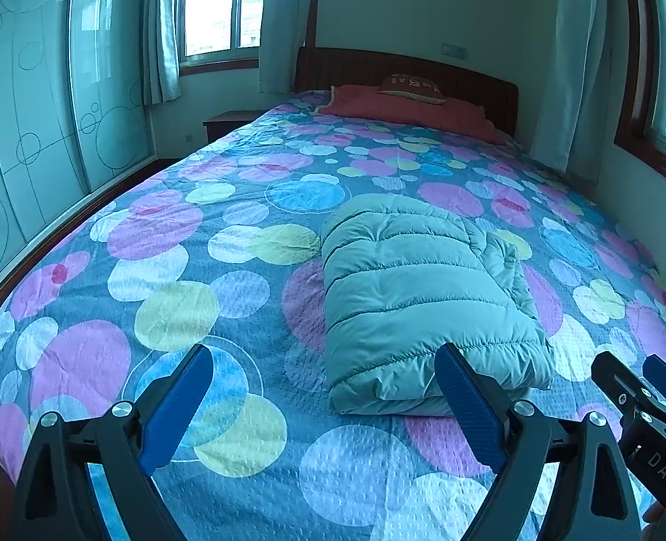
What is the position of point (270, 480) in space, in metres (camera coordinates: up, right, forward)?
(-0.158, -0.046, 0.176)

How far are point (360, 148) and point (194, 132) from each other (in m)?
1.763

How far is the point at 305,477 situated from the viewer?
0.181 meters

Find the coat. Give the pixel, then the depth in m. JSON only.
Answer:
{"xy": [425, 293], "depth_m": 0.246}

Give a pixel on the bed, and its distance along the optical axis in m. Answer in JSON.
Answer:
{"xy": [228, 266], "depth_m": 0.368}

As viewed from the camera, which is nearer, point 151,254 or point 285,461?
point 285,461

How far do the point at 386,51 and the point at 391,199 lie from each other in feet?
5.640

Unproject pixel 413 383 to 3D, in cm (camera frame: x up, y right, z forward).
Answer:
(-8.0, 5.7, 19.5)

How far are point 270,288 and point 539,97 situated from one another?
6.234 ft

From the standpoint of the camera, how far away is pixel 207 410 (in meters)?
0.221

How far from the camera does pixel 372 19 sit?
135.8cm

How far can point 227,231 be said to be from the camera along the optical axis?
0.426 metres

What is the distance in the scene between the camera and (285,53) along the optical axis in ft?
4.598

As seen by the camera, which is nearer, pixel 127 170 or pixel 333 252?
pixel 333 252

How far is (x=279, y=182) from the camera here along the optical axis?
59.0 centimetres

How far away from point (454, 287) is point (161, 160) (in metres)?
2.657

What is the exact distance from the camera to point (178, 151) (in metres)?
2.080

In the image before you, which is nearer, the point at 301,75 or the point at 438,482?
the point at 438,482

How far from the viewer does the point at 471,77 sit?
1.420 m
